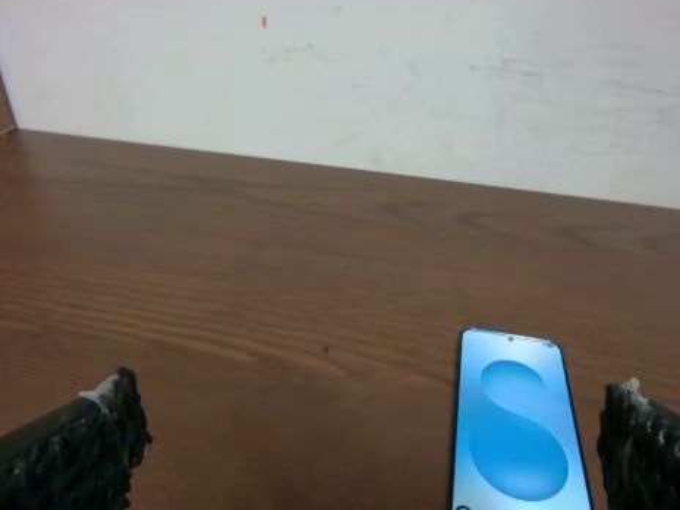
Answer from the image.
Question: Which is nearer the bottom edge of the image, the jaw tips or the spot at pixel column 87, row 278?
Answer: the jaw tips

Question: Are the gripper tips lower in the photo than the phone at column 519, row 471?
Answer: no

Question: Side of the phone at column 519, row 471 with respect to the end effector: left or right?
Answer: right

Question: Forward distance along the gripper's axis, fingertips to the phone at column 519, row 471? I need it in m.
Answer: 0.109

